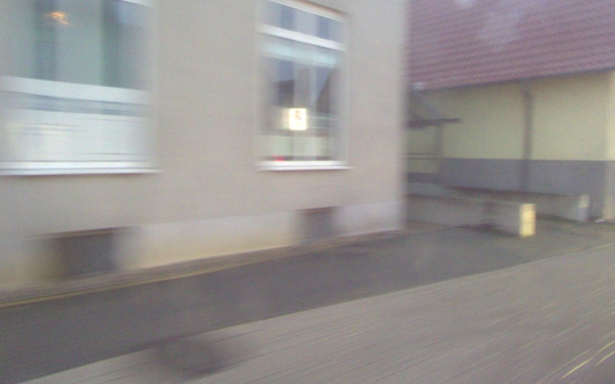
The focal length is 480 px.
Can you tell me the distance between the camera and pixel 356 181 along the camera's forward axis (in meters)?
8.24

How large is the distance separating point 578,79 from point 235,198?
34.7ft

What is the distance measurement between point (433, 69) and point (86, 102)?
1367 cm

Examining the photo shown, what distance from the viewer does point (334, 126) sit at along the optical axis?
26.8 feet

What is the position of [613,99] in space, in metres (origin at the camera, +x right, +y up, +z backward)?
(7.63, 2.22, -12.16)

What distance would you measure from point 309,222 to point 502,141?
898 cm

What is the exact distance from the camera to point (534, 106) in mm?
13568

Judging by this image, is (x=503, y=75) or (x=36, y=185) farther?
(x=503, y=75)

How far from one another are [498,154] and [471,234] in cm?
659

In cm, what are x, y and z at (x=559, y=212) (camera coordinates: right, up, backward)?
(609, -47, -1191)

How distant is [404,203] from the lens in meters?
11.4

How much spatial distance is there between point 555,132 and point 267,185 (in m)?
9.81

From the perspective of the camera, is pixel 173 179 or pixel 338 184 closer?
pixel 173 179

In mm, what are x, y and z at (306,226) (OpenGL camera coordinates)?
(-20, -528, -7739)

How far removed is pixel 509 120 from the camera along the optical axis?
1420cm

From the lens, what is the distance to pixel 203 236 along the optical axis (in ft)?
20.3

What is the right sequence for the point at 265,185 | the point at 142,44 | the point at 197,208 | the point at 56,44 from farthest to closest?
the point at 265,185
the point at 197,208
the point at 142,44
the point at 56,44

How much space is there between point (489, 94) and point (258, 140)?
405 inches

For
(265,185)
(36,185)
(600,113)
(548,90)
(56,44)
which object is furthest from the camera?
(548,90)

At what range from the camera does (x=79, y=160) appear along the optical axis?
5110mm

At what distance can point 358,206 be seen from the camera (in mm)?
8327

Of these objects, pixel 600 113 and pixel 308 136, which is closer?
pixel 308 136

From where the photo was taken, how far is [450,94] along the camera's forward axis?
51.4 feet
